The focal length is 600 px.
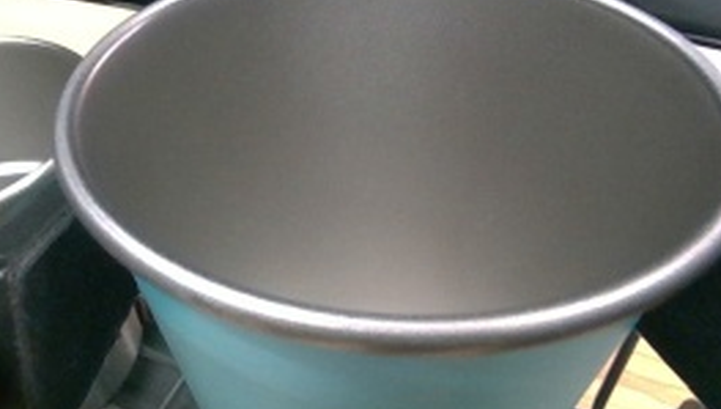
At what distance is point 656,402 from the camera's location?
0.726 ft

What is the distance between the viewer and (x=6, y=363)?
6.2 cm

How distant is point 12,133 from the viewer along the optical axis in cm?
15.7

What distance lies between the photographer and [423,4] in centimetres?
11.0

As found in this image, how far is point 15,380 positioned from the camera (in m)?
0.063

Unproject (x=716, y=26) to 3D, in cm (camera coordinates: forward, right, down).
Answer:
(83.1, 48.3, -24.4)

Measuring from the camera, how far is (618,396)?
223 millimetres

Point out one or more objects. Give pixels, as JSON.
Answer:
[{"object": "pale blue cup", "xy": [390, 171]}]

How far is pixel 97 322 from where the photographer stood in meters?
0.078

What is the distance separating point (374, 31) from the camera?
0.373 feet

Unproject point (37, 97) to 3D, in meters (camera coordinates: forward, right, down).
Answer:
(0.151, -0.087, -0.029)
